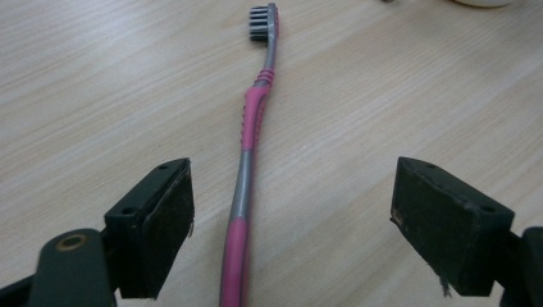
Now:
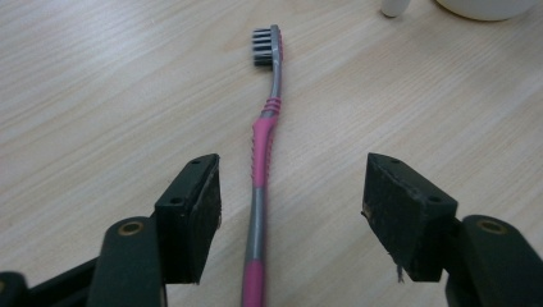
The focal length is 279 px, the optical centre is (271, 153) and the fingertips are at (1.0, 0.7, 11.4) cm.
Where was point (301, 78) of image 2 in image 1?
[296, 54]
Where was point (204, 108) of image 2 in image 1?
[198, 79]
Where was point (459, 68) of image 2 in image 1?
[453, 50]
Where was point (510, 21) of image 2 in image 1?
[506, 7]
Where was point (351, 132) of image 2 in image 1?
[343, 105]
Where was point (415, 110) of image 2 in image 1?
[408, 87]
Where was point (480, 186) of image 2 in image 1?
[470, 160]
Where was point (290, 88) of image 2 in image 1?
[284, 64]
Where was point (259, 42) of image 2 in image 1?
[255, 18]
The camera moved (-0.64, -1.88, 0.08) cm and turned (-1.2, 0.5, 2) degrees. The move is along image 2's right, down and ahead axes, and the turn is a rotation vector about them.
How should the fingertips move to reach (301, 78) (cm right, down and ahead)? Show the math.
Same point in image 1: (296, 54)
Lens distortion: small
Corrected for the turn = (296, 54) rotated by (1.2, -0.5, -2) degrees = (290, 47)
Disparity in y = 47 - 78 = -31 px
Pixels from centre = 47 - 153 = -106 px
Depth = (focal length · move down - pixels from centre · move ahead) / disparity = (279 · (-1.88) - (-106) · 0.08) / (-31) = (-524.52 - (-8.48)) / (-31) = -516.04 / (-31) = 16.6 cm
Right of the camera = (x - centre x) · depth / focal length = (301 - 271) · 16.6 / 279 = 1.8 cm
Down from the camera = (y - centre y) · depth / focal length = (78 - 153) · 16.6 / 279 = -4.5 cm
From the fingertips = (right, down, depth) - fingertips = (1.8, -4.5, 16.6) - (1.0, 0.7, 11.4) = (0.8, -5.2, 5.2) cm
Between the fingers? no
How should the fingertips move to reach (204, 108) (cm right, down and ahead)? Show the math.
Same point in image 1: (198, 79)
Lens distortion: small
Corrected for the turn = (198, 79) rotated by (1.2, -0.5, -2) degrees = (192, 75)
Disparity in y = 75 - 108 = -33 px
Pixels from centre = 75 - 153 = -78 px
Depth = (focal length · move down - pixels from centre · move ahead) / disparity = (279 · (-1.88) - (-78) · 0.08) / (-33) = (-524.52 - (-6.24)) / (-33) = -518.28 / (-33) = 15.7 cm
Right of the camera = (x - centre x) · depth / focal length = (204 - 271) · 15.7 / 279 = -3.8 cm
Down from the camera = (y - centre y) · depth / focal length = (108 - 153) · 15.7 / 279 = -2.5 cm
From the fingertips = (right, down, depth) - fingertips = (-3.8, -2.5, 15.7) - (1.0, 0.7, 11.4) = (-4.8, -3.2, 4.3) cm
Between the fingers? no
